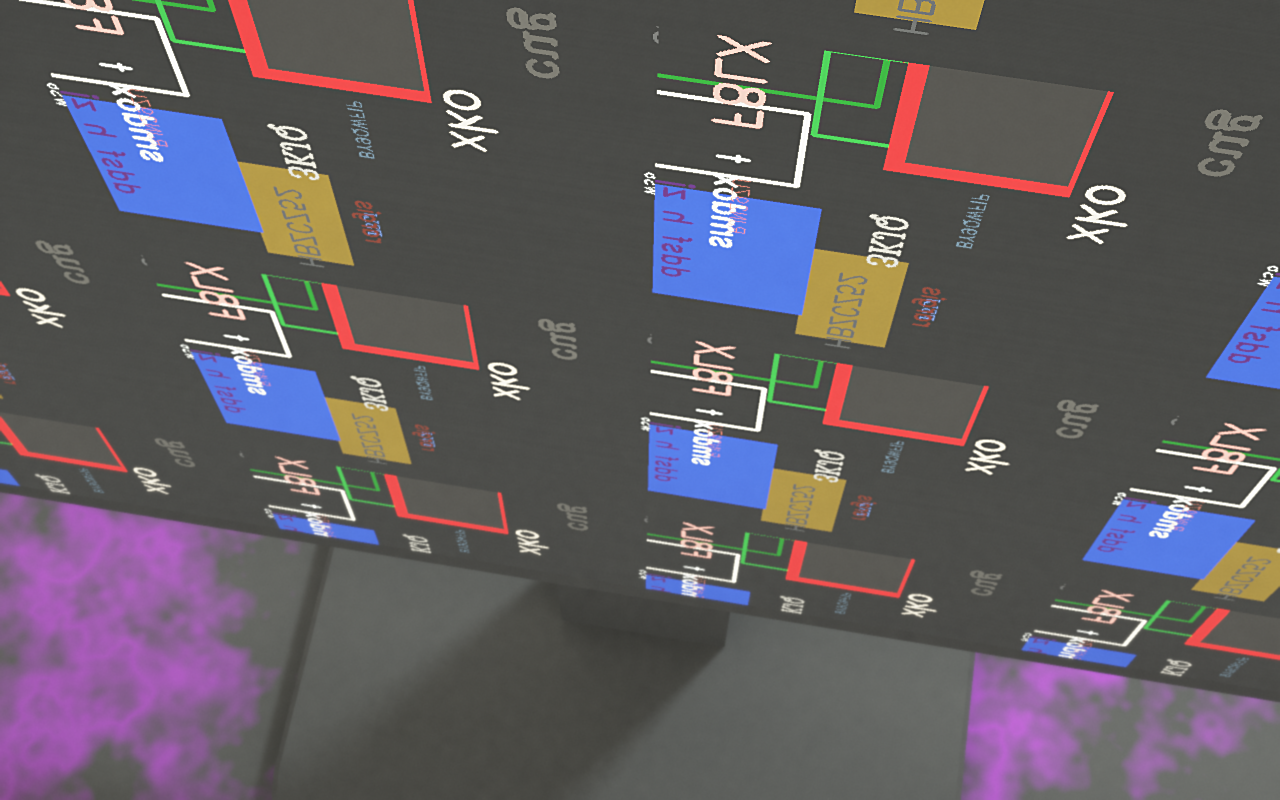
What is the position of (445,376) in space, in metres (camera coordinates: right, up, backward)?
(-0.045, 0.005, -0.429)

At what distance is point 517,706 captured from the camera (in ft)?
2.010

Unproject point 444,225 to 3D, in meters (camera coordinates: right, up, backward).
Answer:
(-0.038, 0.034, -0.362)

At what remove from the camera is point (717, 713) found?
612mm

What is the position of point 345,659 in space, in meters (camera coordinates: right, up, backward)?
(-0.097, -0.086, -0.619)

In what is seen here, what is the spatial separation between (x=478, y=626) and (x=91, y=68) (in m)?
0.325

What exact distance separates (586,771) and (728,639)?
6.4 cm

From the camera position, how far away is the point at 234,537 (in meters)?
0.646

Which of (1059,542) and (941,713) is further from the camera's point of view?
(941,713)

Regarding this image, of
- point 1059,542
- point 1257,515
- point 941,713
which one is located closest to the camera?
point 1257,515

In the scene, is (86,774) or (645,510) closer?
(645,510)

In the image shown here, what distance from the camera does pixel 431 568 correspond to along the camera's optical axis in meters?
0.632

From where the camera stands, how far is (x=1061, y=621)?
0.511 m

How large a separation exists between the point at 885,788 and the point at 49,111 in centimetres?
36.4

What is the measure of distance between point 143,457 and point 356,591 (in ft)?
0.424

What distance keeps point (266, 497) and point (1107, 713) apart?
0.287 meters

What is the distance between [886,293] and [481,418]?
0.127 meters

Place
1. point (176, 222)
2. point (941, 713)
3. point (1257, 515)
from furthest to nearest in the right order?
1. point (941, 713)
2. point (1257, 515)
3. point (176, 222)

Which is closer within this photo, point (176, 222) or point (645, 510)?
point (176, 222)

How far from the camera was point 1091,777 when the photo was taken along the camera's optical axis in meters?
0.614

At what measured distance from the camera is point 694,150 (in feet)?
1.055

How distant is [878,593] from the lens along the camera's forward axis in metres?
0.515

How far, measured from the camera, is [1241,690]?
1.772 feet
